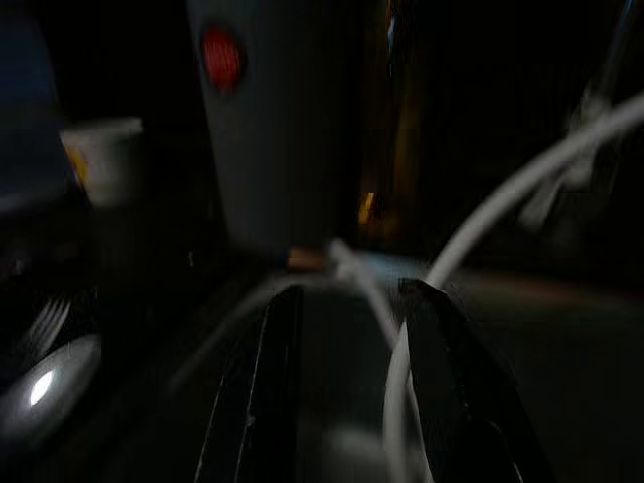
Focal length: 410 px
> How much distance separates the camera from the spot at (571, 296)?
30.6 cm
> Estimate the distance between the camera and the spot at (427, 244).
36.1 cm
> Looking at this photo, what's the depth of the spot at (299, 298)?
9.4 cm
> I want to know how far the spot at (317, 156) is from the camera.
31.8 cm
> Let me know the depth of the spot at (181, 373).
26.4 cm
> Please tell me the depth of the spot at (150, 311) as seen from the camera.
27.5 cm
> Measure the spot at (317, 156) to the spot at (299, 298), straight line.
23.5 cm
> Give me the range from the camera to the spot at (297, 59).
28.2 cm
